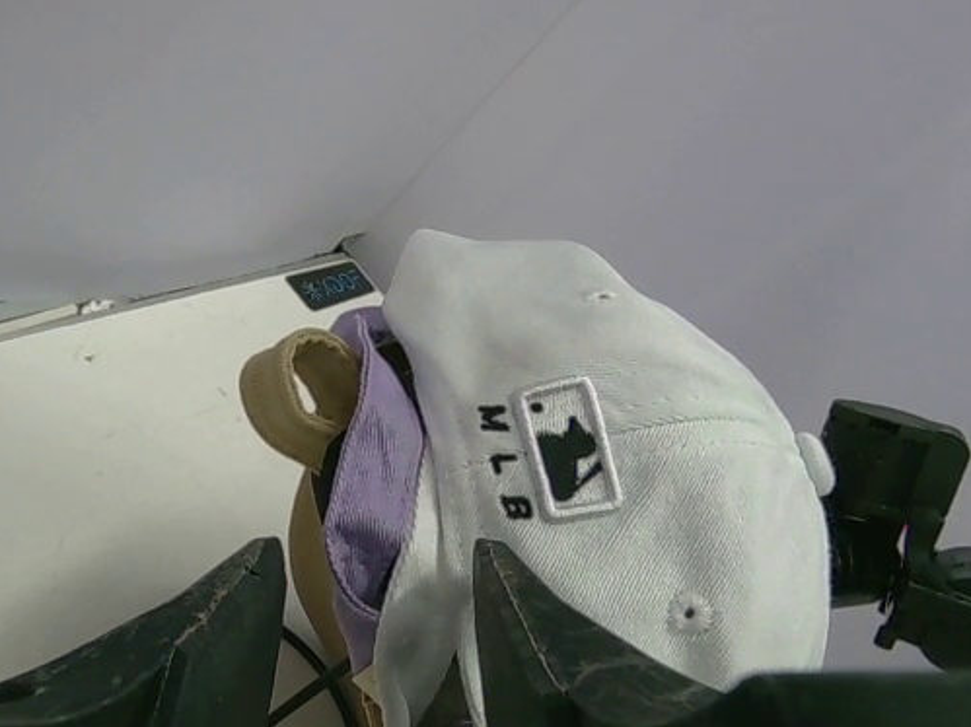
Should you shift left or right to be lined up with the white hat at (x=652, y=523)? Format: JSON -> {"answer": "right"}
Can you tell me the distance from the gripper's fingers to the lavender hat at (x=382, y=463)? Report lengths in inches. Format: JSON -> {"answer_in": 0.8}
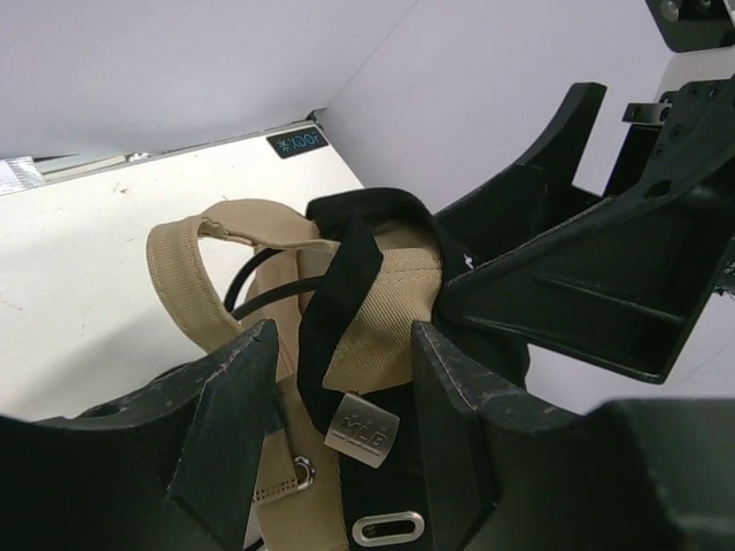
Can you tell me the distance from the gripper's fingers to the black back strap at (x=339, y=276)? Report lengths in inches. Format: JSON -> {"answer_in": 0.7}
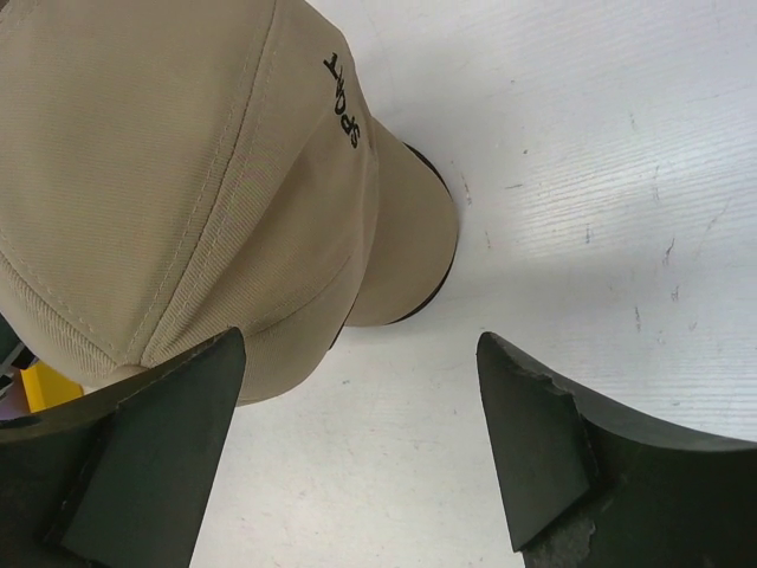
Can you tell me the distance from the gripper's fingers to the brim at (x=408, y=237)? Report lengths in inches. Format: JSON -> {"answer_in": 5.1}
